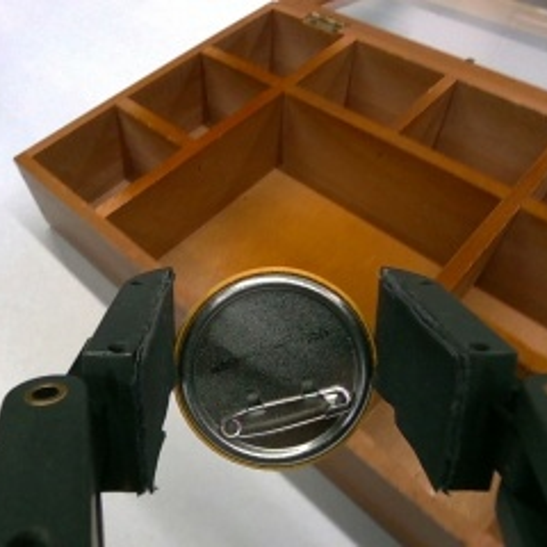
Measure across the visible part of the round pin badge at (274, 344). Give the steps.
Physical size ≈ 3.6 cm
Opposite edges: (274, 272), (274, 466)
Apparent size = 466 - 272 = 194 px
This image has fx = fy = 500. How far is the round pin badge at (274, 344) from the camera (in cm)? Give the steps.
Depth = focal length · physical size / apparent size = 500 · 3.6 / 194 = 9.3 cm
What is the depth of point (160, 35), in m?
0.399
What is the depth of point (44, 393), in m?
0.067
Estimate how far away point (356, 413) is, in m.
0.092
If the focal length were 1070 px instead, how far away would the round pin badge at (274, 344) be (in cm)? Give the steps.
Depth = focal length · physical size / apparent size = 1070 · 3.6 / 194 = 19.9 cm
